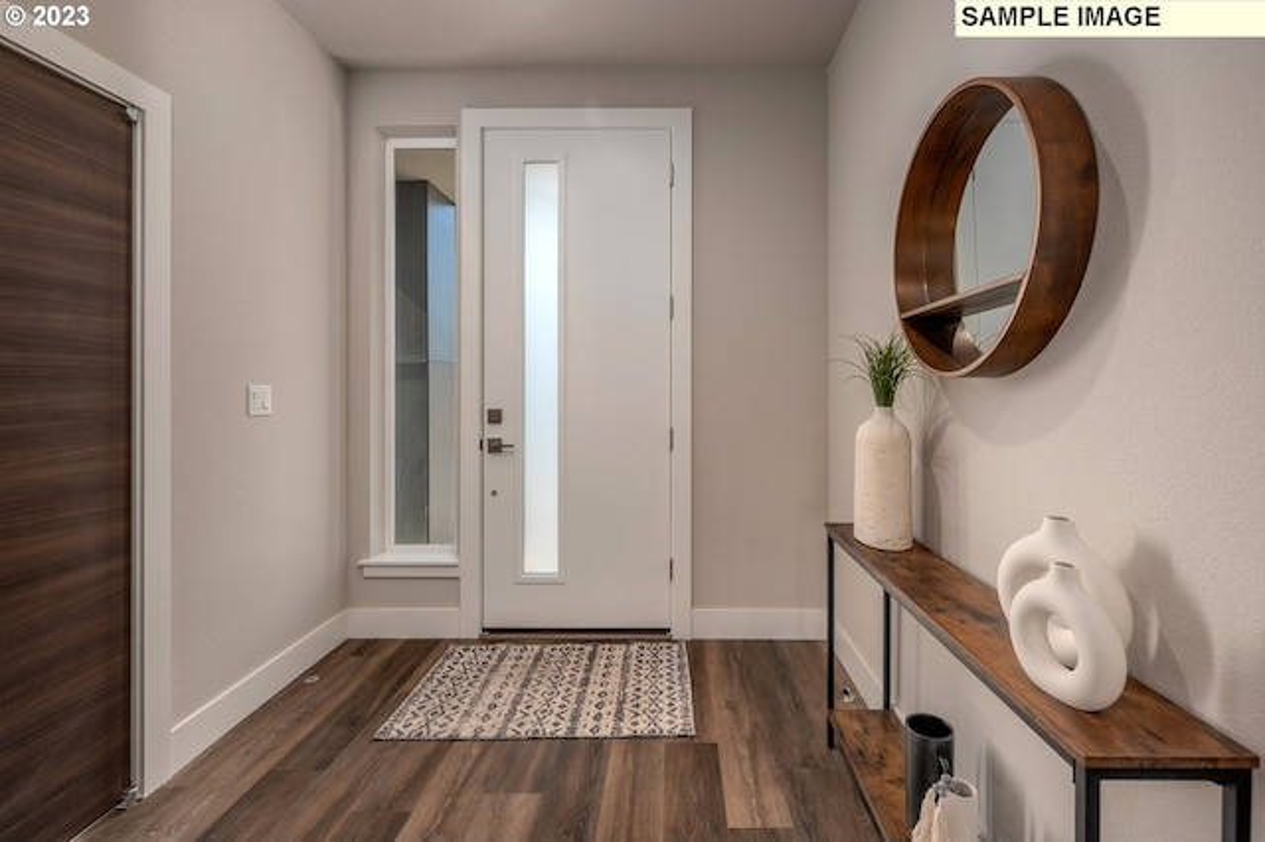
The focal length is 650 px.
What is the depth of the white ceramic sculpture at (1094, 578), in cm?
101.9
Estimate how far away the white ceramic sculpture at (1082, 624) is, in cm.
91.3
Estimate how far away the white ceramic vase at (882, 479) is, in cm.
178.1
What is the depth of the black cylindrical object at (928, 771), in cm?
148.1
